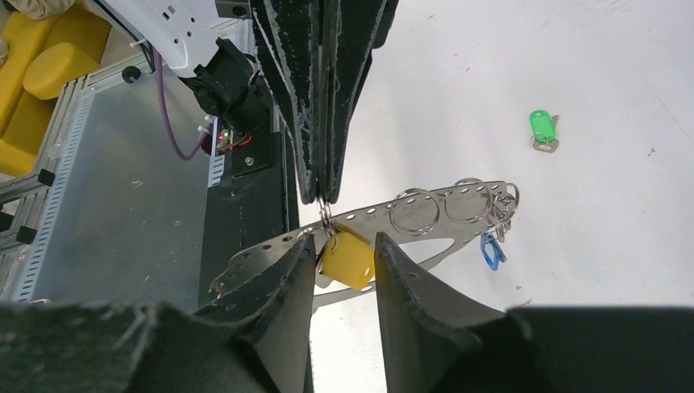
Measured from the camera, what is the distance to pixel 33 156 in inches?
76.79

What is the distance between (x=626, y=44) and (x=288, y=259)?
532 mm

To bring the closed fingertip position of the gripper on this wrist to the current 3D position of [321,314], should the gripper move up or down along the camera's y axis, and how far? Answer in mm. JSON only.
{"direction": "down", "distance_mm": 117}

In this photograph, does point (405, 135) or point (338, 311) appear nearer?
point (338, 311)

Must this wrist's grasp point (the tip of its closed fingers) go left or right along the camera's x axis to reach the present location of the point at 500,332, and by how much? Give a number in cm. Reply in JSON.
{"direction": "right", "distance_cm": 1.7}

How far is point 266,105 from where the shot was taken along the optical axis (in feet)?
1.936

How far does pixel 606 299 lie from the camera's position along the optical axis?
1.085 ft

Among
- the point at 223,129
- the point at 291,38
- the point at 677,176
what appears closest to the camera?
the point at 291,38

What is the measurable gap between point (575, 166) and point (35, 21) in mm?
3126

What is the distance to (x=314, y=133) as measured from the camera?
4.99 inches

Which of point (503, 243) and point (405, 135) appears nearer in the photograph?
point (503, 243)

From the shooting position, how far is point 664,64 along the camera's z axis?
40.8 cm

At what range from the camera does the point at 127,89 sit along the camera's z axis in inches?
30.05

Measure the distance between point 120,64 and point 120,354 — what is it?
3.260 feet

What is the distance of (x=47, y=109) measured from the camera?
2069mm

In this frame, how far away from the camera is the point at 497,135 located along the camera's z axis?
0.437m

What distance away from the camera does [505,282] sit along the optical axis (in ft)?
1.195

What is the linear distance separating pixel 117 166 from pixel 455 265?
62.9 centimetres

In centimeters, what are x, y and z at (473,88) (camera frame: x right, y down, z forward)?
(17.2, -15.1, 47.9)

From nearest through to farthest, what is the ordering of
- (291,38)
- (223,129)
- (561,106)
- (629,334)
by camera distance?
(629,334)
(291,38)
(561,106)
(223,129)

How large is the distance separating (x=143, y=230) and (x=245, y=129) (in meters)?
0.232

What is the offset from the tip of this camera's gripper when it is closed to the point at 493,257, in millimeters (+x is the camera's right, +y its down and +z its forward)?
(158, 44, 228)

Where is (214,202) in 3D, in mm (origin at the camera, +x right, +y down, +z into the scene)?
(-202, 5, 537)

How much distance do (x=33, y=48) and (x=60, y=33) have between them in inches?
8.45

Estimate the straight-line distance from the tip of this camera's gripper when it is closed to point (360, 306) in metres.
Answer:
0.274

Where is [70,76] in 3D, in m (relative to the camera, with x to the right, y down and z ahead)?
(-1.560, -0.695, 1.972)
